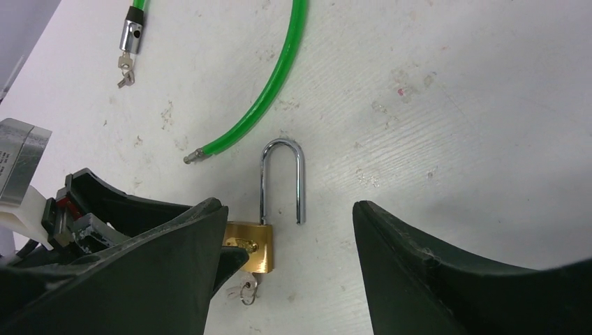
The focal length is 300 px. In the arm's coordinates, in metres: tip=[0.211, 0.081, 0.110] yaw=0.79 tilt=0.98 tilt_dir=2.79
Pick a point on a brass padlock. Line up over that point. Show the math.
Brass padlock: at (247, 235)
Going straight down, the gripper lands at: (363, 187)
Offset right in the image ≈ -0.110 m
Offset up in the image ≈ -0.051 m
Image right, in the arm's axes = (cos(yaw), sin(yaw)) = (cos(0.79), sin(0.79)) = (0.704, 0.710)
Image up, in the arm's axes = (-sin(yaw), cos(yaw)) = (-0.710, 0.704)
Move = offset right · image right + offset up · image up = -0.110 · (0.704, 0.710) + (-0.051) · (-0.710, 0.704) = (-0.041, -0.114) m
Goal = tip + move = (0.211, 0.081) + (-0.041, -0.114) = (0.170, -0.033) m
Distance to move = √((-0.041)² + (-0.114)²) = 0.121 m
Already lined up (within 0.02 m)? 0.121 ≥ 0.02, so no
